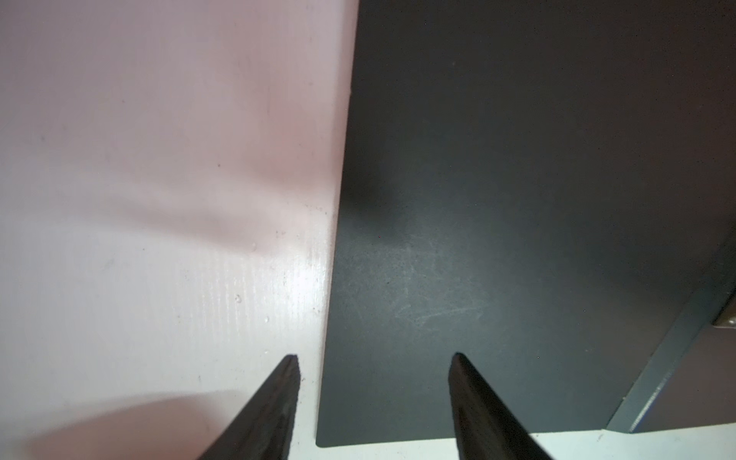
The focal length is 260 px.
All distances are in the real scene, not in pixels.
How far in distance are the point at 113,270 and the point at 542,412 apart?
282 millimetres

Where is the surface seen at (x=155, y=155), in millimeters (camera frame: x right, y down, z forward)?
(-83, -25, 99)

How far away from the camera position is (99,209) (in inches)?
4.05

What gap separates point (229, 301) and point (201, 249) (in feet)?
0.091

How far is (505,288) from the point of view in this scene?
14.7 cm

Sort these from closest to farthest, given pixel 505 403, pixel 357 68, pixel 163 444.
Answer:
pixel 357 68
pixel 163 444
pixel 505 403

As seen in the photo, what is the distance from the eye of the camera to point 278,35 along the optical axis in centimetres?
9.1

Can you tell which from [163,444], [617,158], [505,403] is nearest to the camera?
[617,158]

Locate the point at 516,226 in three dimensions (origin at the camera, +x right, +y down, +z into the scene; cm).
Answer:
(7.5, 0.0, 13.3)

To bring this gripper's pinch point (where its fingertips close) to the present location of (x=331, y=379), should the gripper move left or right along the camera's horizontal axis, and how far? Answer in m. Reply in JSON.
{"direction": "left", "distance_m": 0.022}

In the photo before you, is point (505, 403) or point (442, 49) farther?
point (505, 403)

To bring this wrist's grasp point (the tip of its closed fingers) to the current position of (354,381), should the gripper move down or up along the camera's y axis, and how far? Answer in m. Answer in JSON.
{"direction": "down", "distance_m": 0.037}

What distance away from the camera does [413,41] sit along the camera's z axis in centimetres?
9.8

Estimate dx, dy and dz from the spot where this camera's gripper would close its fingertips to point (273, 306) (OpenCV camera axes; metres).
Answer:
(-0.048, -0.013, 0.035)

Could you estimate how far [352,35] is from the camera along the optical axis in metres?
0.095

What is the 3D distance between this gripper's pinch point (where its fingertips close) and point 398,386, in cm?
8.4

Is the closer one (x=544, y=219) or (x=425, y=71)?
(x=425, y=71)

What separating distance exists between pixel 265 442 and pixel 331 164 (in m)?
0.089

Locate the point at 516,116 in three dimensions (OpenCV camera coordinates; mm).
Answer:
(64, -45, 113)

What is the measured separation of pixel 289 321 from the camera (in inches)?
5.27

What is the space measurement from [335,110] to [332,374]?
0.134 meters

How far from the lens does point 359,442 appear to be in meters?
0.177

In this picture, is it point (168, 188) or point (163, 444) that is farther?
point (163, 444)

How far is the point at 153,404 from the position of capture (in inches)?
5.55

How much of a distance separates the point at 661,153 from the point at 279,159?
18.6 cm

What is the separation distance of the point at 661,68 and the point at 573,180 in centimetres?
5.5

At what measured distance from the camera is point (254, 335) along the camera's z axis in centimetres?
13.4
